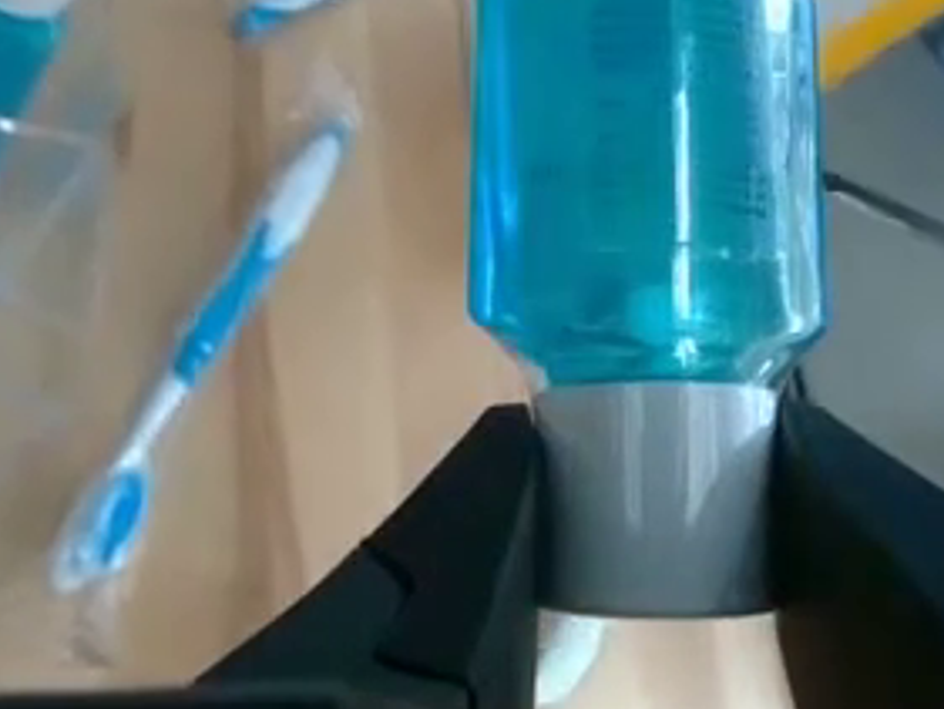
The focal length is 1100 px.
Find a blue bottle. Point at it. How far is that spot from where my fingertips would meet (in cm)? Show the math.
Where the fingertips would meet: at (671, 464), depth ≈ 10.9 cm
Blue bottle: at (650, 236), depth ≈ 9.7 cm
Forward = object depth − fingertip depth = 9.7 − 10.9 = -1.2 cm
Right of the fingertips ≈ -0.3 cm
Down from the fingertips ≈ -2.2 cm
Total distance = √(forward² + right² + down²) = √((-1.2)² + (-0.3)² + (-2.2)²) = 2.5 cm
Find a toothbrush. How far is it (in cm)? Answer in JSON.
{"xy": [105, 525], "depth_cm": 25.5}
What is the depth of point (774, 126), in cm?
10.2
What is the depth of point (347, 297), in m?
0.35
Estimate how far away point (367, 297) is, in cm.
36.1
